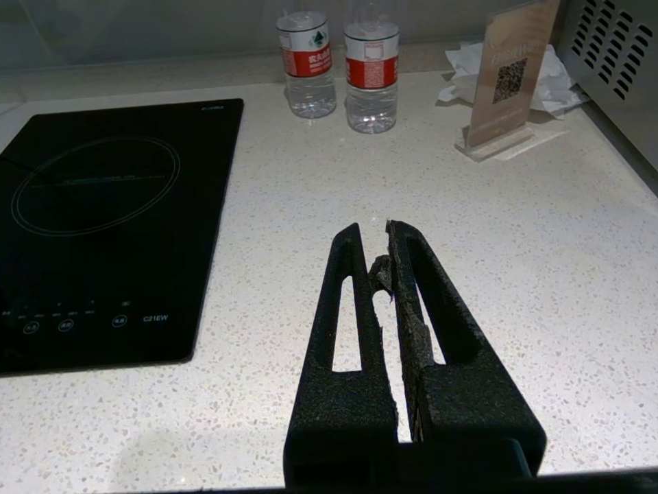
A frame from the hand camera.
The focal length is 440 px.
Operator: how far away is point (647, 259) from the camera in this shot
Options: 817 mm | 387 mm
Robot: 387 mm
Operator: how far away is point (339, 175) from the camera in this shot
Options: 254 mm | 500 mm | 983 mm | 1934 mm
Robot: 500 mm
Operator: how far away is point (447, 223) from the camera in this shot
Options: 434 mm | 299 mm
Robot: 434 mm
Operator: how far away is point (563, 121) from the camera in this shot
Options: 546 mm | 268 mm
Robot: 546 mm
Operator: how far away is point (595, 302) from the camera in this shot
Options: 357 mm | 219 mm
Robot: 357 mm
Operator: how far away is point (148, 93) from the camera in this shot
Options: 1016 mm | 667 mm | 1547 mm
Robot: 667 mm
